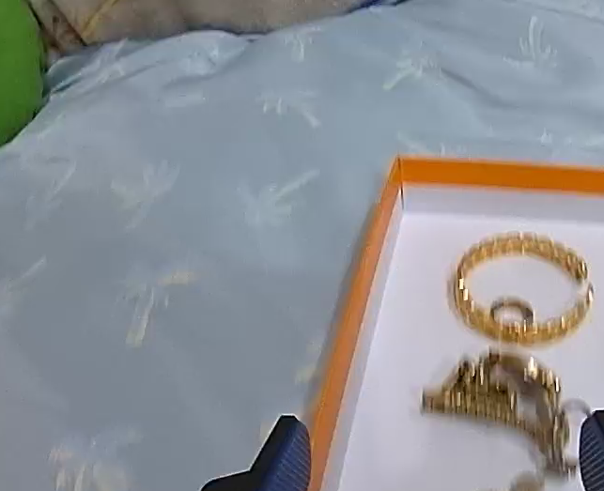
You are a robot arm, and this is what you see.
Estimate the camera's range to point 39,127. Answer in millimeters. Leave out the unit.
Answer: 414
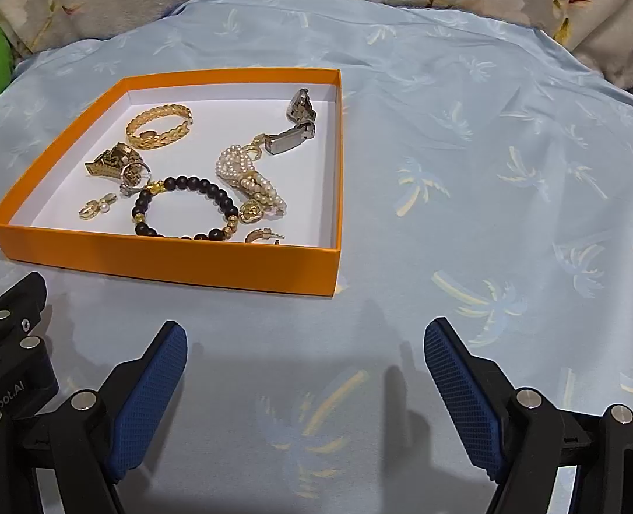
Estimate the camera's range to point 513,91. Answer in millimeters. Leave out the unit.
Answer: 305
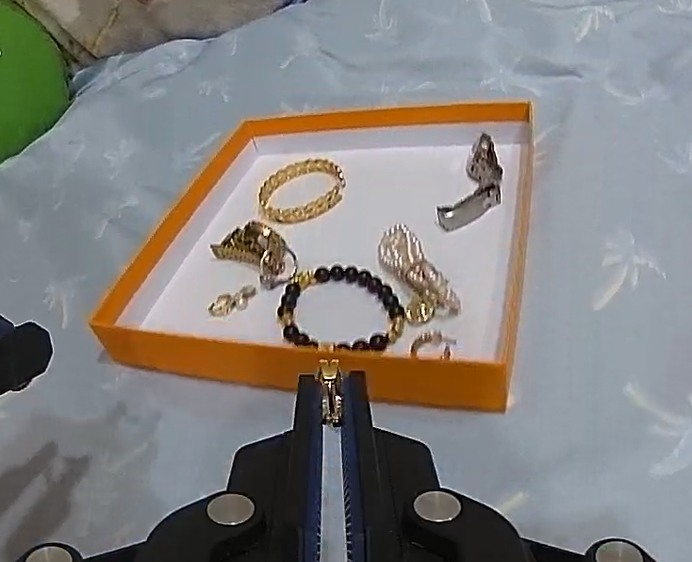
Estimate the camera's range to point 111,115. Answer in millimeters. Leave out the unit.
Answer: 529
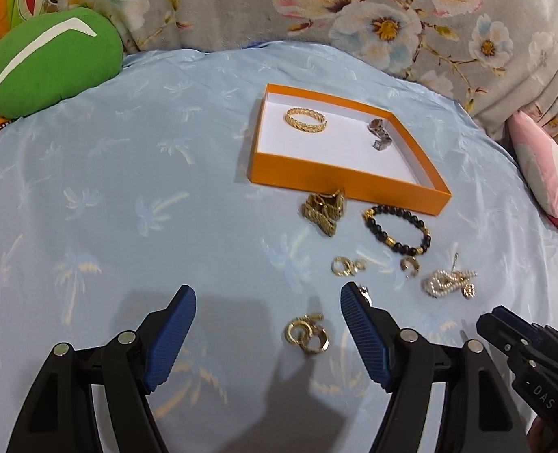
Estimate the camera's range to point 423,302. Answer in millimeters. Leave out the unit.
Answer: 163
